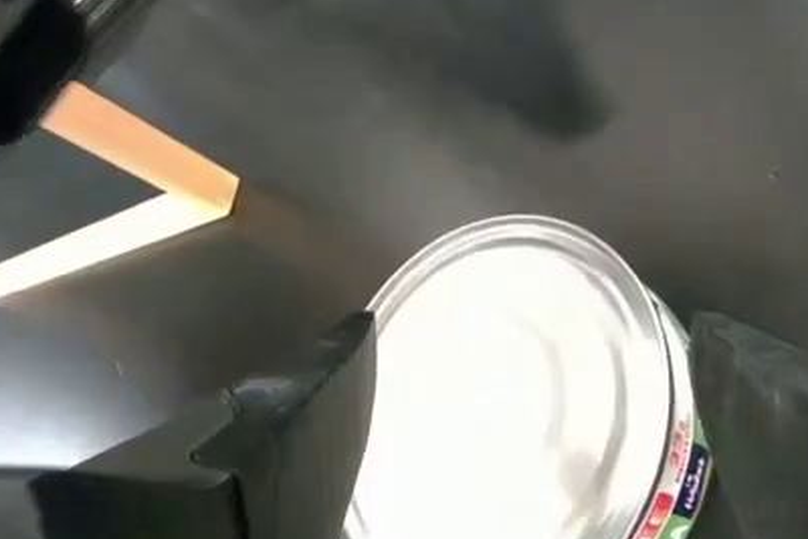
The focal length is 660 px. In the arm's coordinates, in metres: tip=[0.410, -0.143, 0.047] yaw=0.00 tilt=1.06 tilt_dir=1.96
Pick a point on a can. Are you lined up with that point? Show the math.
Can: at (516, 400)
Going straight down, the gripper lands at: (608, 383)
Error right in the picture ≈ -0.021 m
Error up in the picture ≈ 0.001 m
Picture right, in the arm's axes = (cos(yaw), sin(yaw)) = (cos(0.00), sin(0.00)) = (1.000, 0.000)
Picture up, in the arm's axes = (-sin(yaw), cos(yaw)) = (0.000, 1.000)
Move = error right · picture right + error up · picture up = -0.021 · (1.000, 0.000) + 0.001 · (0.000, 1.000) = (-0.021, 0.001) m
Goal = tip + move = (0.410, -0.143) + (-0.021, 0.001) = (0.389, -0.142) m
Length of the move = √((-0.021)² + 0.001²) = 0.021 m
Lined up (within 0.02 m)? 0.021 ≥ 0.02, so no
